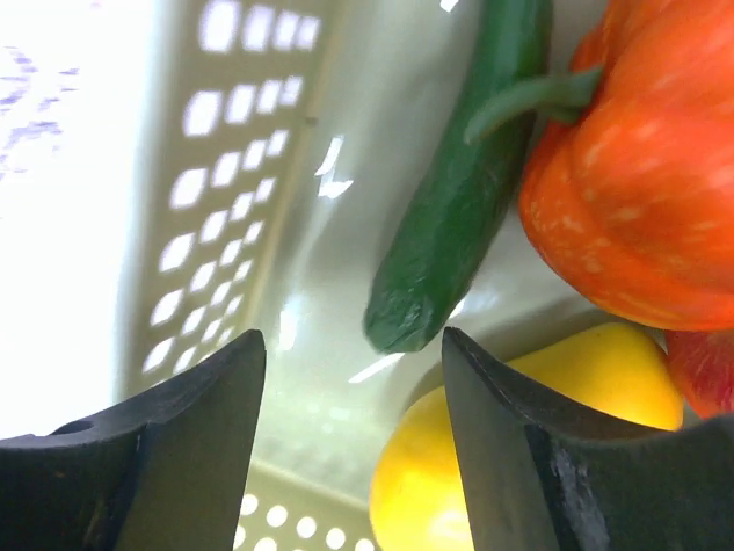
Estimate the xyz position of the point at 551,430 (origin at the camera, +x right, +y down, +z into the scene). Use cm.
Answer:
(2.6, 2.2, 6.4)

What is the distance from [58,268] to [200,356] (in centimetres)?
9.4

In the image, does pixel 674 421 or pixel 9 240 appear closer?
pixel 674 421

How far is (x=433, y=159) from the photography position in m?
0.13

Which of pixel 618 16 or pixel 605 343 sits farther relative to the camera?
pixel 605 343

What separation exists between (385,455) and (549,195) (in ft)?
0.35

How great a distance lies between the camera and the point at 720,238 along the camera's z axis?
0.239 feet

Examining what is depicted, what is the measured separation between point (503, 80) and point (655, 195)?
0.180 feet

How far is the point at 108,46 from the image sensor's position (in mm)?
147

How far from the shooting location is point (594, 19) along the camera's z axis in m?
0.12

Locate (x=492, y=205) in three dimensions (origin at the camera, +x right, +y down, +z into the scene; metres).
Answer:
(0.035, -0.019, 0.126)

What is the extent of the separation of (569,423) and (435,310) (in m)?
0.07

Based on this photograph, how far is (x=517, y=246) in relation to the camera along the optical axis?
149 millimetres

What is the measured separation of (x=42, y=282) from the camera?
0.641ft

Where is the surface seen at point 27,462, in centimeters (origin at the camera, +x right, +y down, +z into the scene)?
(-3.4, 1.9, 4.6)

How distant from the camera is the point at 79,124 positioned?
0.16 meters

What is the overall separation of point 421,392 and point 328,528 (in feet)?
0.26

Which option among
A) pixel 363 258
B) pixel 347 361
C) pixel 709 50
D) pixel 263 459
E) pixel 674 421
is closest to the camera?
pixel 709 50

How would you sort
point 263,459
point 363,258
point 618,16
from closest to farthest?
point 618,16 < point 363,258 < point 263,459

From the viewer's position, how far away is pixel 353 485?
0.22 metres

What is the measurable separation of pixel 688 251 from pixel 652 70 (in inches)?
1.24

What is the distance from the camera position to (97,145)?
163mm

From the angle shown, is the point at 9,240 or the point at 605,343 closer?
the point at 605,343
